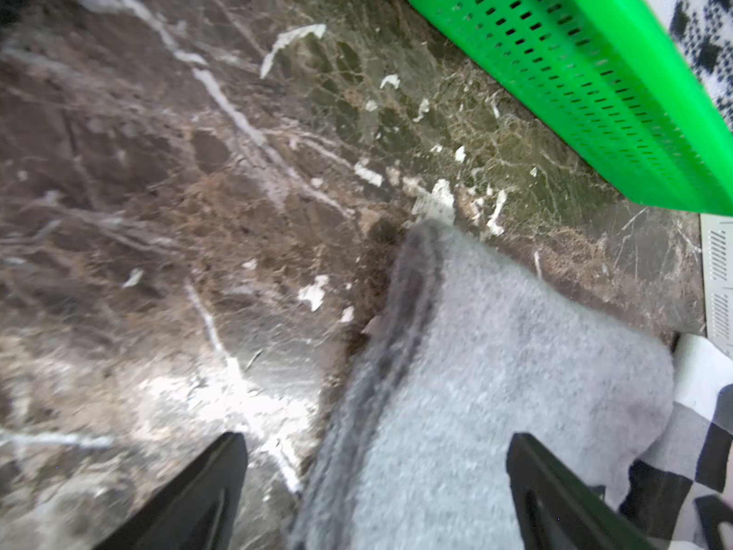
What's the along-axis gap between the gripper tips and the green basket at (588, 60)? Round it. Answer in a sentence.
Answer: The remaining forward travel before the fingers are even with the green basket at (588, 60) is 11 cm.
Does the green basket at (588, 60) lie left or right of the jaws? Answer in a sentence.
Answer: The side of the gripper that the green basket at (588, 60) is on is the right.
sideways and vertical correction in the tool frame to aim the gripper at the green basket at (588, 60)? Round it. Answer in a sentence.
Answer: To center the green basket at (588, 60) on the tool axis, the gripper moves 10 cm right and 11 cm up.
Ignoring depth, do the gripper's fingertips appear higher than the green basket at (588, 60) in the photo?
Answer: No.
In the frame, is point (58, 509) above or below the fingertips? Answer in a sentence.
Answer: In the frame, point (58, 509) is below the fingertips.
